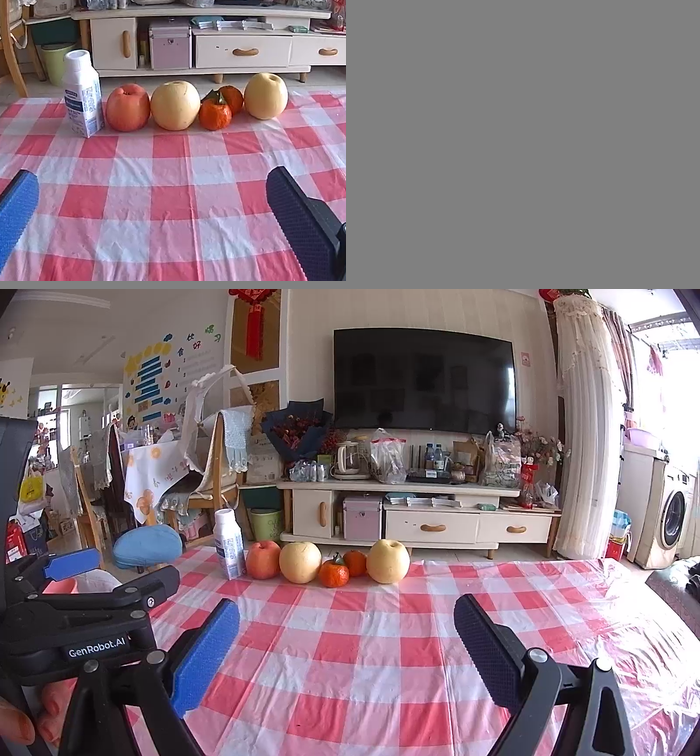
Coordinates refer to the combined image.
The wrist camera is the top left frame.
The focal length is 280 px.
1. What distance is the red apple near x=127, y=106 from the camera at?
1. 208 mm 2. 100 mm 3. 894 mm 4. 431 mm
4. 431 mm
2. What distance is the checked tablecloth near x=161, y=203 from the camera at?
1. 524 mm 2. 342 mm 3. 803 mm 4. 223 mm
2. 342 mm
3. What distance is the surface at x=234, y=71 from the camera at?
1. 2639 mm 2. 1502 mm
2. 1502 mm
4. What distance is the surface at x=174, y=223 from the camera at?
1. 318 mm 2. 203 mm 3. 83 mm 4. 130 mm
1. 318 mm
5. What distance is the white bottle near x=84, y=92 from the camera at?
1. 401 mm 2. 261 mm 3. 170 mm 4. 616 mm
1. 401 mm
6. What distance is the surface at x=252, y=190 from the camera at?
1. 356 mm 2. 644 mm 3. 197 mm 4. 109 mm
1. 356 mm
